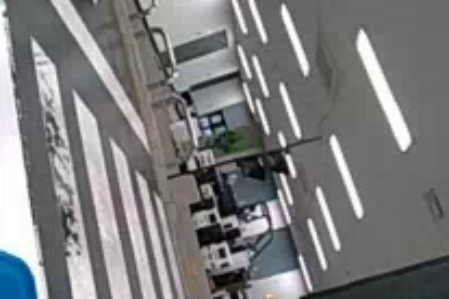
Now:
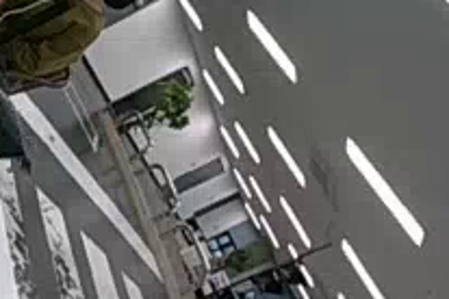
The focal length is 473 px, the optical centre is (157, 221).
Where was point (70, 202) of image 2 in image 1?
[64, 58]
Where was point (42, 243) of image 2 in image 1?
[34, 97]
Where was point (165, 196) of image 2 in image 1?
[163, 64]
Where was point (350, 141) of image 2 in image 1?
[362, 35]
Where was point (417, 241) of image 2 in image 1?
[403, 147]
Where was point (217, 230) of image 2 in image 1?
[211, 108]
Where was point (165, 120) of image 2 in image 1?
out of view
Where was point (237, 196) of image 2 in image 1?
[237, 74]
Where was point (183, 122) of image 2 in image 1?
out of view
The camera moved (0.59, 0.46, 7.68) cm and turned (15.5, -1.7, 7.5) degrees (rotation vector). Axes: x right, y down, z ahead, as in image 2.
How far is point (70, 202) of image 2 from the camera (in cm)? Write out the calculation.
In image 1: (64, 58)
Lens distortion: small
With the camera's turn undone = (64, 58) rotated by (-15.5, 1.7, -7.5) degrees = (72, 204)
Parallax in x = 72 - 70 = 2 px, too small to triangulate
Depth ≈ 420.4 cm
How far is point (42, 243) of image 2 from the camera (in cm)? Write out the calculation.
In image 1: (34, 97)
Lens distortion: small
With the camera's turn undone = (34, 97) rotated by (-15.5, 1.7, -7.5) degrees = (46, 243)
Parallax in x = 46 - 42 = 4 px, too small to triangulate
Depth ≈ 306.7 cm
